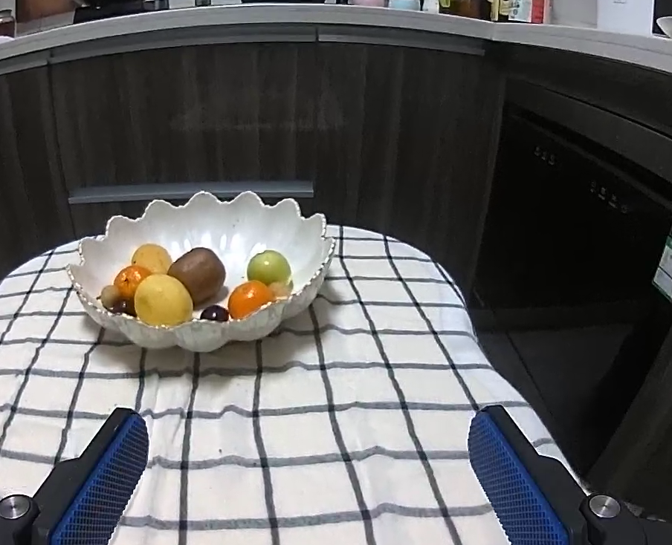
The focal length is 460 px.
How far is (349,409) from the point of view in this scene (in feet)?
1.206

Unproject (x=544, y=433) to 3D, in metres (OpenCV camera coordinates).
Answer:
(0.176, 0.133, 0.338)

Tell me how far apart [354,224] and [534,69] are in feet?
1.750

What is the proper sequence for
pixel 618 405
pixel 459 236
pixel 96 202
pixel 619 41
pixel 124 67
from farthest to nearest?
pixel 459 236
pixel 96 202
pixel 124 67
pixel 618 405
pixel 619 41

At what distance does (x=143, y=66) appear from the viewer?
832 millimetres

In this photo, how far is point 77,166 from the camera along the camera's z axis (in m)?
0.922

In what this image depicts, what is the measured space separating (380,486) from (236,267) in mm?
333

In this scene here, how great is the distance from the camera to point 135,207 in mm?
985

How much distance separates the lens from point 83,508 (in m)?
0.069

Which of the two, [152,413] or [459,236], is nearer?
[152,413]

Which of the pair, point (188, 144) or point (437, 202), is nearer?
point (188, 144)

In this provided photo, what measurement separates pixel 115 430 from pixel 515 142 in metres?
0.923

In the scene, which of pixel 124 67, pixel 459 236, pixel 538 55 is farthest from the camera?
pixel 459 236

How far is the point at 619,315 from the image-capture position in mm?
555

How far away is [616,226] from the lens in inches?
21.86

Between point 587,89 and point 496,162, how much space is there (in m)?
0.377

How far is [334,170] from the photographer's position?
3.257 feet

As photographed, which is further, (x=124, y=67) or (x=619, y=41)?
(x=124, y=67)

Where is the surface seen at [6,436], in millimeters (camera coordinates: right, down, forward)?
(-275, 138, 293)

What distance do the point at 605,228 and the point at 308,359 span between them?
47.3 centimetres

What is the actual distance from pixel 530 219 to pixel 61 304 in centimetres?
79.5

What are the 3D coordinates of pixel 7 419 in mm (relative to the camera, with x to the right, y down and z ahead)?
(-285, 128, 309)

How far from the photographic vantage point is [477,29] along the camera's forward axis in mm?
829
